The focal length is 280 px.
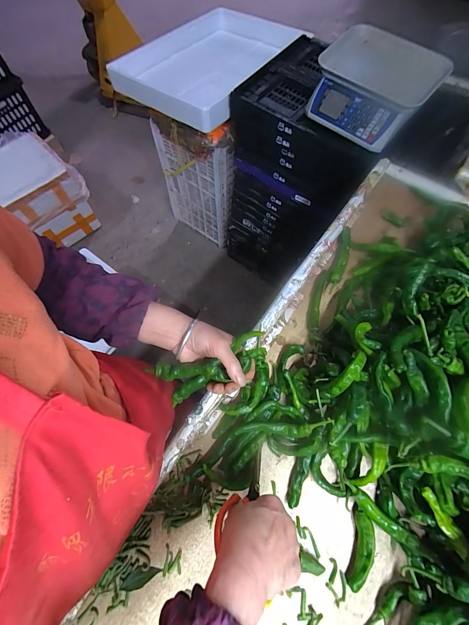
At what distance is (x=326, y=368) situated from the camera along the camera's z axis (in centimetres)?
44.2

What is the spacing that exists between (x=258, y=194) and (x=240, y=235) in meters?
0.262

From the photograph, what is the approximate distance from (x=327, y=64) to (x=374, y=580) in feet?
3.507

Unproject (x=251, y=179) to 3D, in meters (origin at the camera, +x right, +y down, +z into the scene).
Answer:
(0.062, -0.493, 1.039)

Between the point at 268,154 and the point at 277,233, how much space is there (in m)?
0.300

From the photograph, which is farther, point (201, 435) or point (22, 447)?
point (201, 435)

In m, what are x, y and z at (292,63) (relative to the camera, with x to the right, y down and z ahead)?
(0.189, -0.807, 0.909)

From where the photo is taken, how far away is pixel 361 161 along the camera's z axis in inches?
30.53

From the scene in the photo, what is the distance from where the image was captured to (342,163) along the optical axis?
0.802 metres

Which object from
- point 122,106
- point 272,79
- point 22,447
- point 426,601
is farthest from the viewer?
point 122,106

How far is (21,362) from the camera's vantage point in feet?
0.603

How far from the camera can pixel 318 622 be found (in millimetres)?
370

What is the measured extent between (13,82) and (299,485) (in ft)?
6.973

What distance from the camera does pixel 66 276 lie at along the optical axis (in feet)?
1.112

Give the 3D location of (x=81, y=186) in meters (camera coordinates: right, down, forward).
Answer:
(-0.744, -0.612, 1.365)

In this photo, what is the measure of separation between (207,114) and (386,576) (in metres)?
1.087

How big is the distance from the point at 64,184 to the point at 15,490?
1444mm

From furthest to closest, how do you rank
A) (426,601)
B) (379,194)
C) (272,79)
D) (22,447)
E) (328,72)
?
(272,79) → (328,72) → (379,194) → (426,601) → (22,447)

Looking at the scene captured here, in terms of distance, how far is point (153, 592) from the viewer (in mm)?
378

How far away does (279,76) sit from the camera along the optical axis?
84.6cm

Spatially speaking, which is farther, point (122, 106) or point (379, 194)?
point (122, 106)

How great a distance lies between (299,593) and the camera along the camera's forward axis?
0.383 metres

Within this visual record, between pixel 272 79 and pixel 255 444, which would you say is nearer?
pixel 255 444
